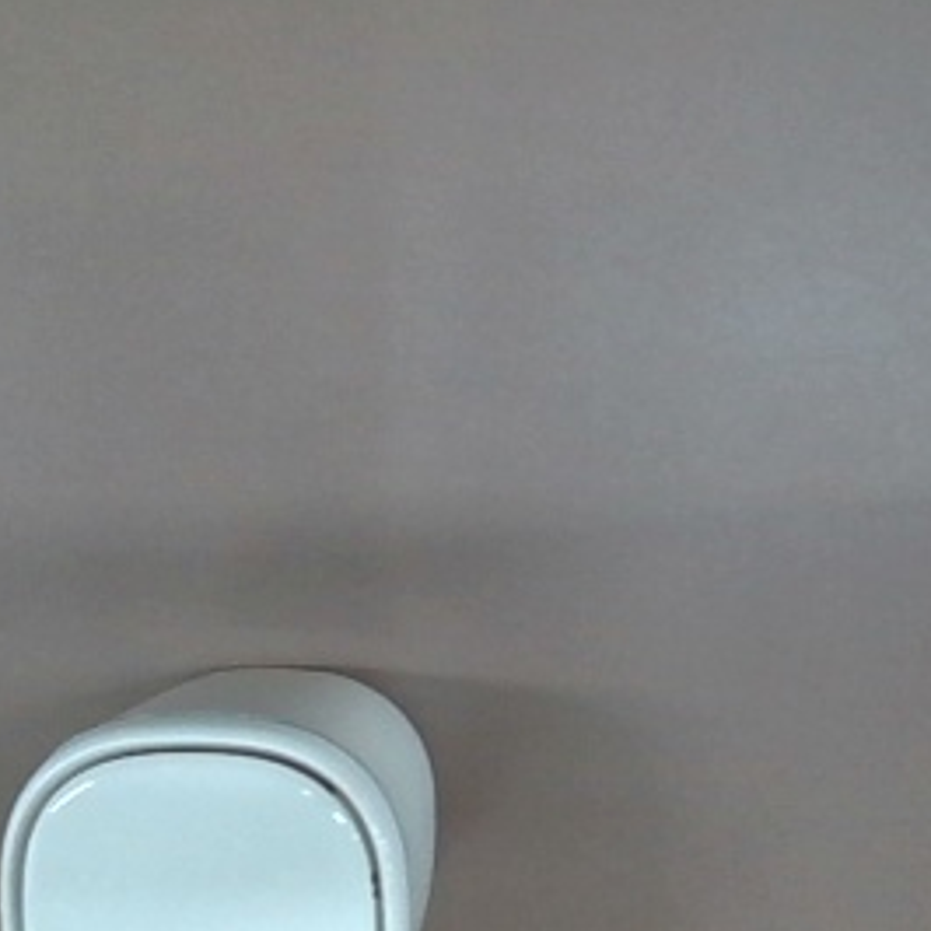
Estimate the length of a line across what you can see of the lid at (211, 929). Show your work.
Real size ≈ 12.3 cm
Opposite edges: (8, 929), (379, 929)
Size in pixels = 379 - 8 = 371 px
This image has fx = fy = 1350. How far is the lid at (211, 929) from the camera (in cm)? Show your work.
Depth = focal length × real size / size in pixels = 1350 × 12.3 / 371 = 44.8 cm
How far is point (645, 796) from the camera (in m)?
0.573
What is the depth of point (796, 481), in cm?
55.6
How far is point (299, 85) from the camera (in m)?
0.536
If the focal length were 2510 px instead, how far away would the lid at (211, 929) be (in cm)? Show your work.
Depth = focal length × real size / size in pixels = 2510 × 12.3 / 371 = 83.2 cm
